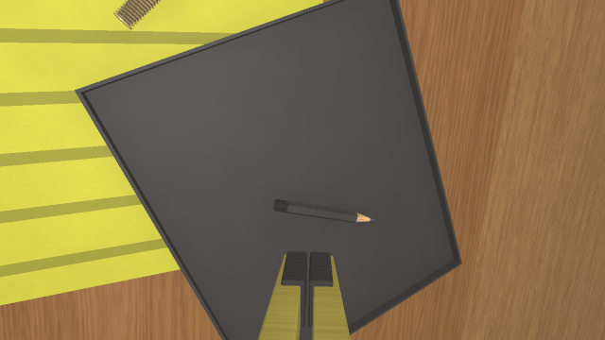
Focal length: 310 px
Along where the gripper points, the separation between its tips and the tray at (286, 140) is 12.7 cm.
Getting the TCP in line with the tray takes 1.9 cm left and 3.4 cm up.
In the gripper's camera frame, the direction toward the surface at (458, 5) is up.
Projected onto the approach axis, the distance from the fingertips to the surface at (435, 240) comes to 18.1 cm.
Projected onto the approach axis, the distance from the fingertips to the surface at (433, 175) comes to 17.7 cm.
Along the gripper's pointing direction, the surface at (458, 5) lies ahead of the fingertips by 18.5 cm.
